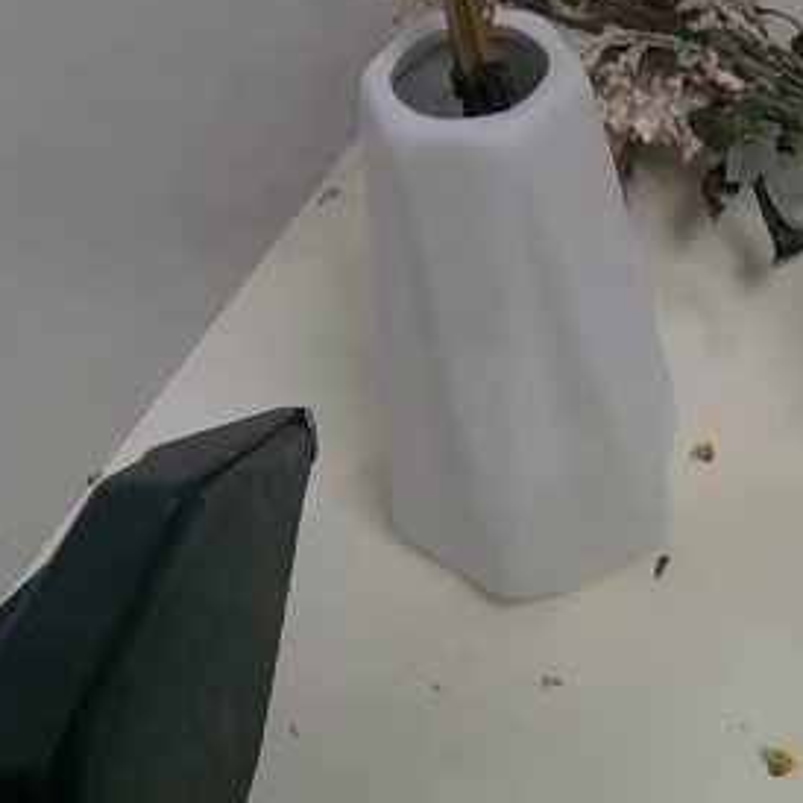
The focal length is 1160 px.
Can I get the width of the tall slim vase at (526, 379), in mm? 55 mm.
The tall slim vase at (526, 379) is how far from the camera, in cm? 23.0 cm.
